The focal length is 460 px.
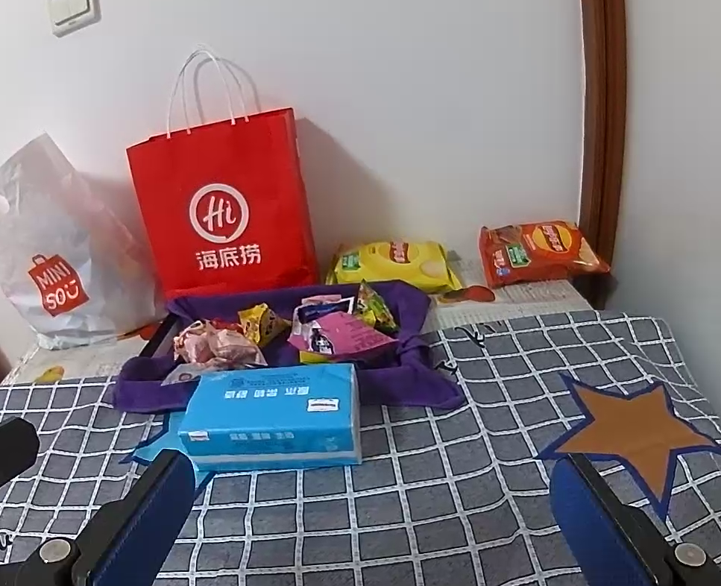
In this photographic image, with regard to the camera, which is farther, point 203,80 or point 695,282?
point 203,80

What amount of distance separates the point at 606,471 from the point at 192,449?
36.0 cm

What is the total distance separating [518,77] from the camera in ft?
2.032

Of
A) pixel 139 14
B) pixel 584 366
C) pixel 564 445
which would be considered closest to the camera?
pixel 564 445

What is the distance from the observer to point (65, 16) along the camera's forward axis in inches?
20.13

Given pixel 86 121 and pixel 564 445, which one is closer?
pixel 564 445

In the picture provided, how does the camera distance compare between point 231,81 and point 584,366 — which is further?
point 231,81

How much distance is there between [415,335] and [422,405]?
83mm

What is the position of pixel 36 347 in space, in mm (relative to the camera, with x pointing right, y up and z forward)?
(-550, -79, 638)

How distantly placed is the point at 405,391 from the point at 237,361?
18.8cm

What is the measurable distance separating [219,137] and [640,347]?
0.596 m

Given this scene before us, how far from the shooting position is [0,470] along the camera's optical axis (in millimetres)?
106

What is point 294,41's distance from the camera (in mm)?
584

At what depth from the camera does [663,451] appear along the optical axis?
328 millimetres

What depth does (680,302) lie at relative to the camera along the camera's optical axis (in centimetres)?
51.8

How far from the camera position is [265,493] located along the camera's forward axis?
365 millimetres

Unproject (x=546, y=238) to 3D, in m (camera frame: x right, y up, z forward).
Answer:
(0.288, 0.089, 0.676)

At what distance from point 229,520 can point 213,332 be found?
23.7 cm

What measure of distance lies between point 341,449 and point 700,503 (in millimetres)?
316

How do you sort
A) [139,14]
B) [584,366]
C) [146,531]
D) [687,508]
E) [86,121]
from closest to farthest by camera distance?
1. [146,531]
2. [687,508]
3. [584,366]
4. [139,14]
5. [86,121]

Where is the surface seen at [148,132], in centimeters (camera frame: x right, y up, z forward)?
(-32.6, 25.3, 62.9)

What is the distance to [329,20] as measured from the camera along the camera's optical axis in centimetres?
57.2

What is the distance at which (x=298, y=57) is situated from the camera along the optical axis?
59.6cm
